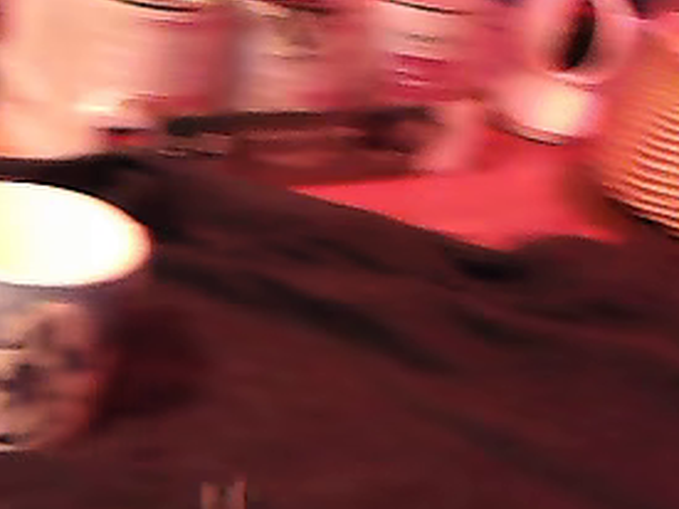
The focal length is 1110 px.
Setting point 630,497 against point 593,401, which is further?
point 593,401

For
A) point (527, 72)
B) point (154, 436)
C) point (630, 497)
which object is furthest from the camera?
point (527, 72)

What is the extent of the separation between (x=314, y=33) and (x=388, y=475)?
0.305 meters

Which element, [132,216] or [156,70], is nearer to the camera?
[132,216]

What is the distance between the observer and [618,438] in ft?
1.683

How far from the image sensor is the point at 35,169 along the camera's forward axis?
1.799ft

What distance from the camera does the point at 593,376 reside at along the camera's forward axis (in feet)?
1.761

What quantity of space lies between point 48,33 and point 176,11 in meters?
0.089

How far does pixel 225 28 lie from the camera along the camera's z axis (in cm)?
63.2

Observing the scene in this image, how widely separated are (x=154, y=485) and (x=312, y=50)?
33.6 centimetres

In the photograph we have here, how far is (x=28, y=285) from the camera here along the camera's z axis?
377mm

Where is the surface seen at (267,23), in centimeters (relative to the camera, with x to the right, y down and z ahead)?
(-4.2, -13.4, 65.0)

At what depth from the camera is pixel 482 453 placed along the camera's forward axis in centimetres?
49.0

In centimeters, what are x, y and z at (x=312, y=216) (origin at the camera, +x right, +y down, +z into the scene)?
(-1.4, -2.0, 59.8)

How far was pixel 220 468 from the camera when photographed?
43.6cm

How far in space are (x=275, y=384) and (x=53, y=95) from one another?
0.243m

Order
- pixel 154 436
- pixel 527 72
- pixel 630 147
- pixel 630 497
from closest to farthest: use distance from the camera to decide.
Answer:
pixel 154 436 → pixel 630 497 → pixel 630 147 → pixel 527 72

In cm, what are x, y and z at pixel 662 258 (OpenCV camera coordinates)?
(16.7, 0.2, 61.9)

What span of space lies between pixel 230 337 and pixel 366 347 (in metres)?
0.067

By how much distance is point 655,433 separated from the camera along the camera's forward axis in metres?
0.519

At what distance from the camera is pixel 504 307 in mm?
567

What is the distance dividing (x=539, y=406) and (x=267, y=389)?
0.409 feet

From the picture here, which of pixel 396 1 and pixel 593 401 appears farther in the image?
pixel 396 1
